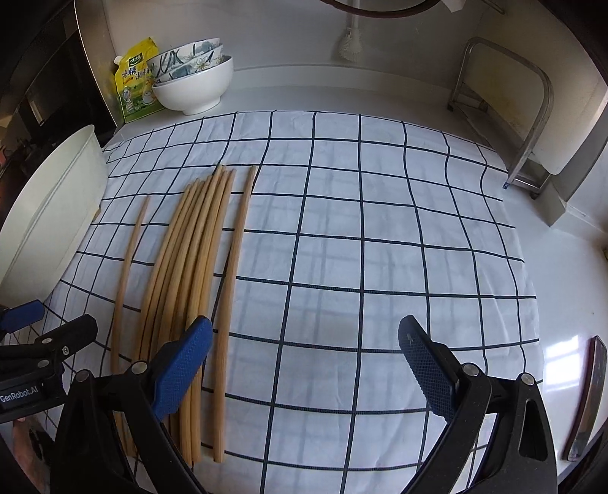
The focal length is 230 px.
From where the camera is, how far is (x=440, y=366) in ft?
0.220

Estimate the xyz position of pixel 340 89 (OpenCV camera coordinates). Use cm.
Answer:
(6.0, -28.8, 31.5)

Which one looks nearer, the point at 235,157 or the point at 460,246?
the point at 460,246

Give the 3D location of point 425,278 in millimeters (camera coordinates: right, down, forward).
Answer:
(84, 13, 149)

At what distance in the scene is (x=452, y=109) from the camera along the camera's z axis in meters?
0.298

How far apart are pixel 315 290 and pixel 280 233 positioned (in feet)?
0.169

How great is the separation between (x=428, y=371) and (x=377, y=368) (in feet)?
0.177

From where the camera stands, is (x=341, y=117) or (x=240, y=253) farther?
(x=341, y=117)

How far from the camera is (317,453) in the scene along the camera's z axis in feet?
0.326

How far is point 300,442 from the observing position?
0.339 feet

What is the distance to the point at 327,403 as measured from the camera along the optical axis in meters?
0.115

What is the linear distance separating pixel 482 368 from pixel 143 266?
0.876ft

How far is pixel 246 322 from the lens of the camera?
13.9 cm

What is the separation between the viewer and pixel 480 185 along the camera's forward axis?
0.193 meters

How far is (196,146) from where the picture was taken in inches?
8.92

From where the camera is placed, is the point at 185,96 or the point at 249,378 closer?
the point at 249,378

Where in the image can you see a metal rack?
(505,113)

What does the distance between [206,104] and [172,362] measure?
0.364 metres
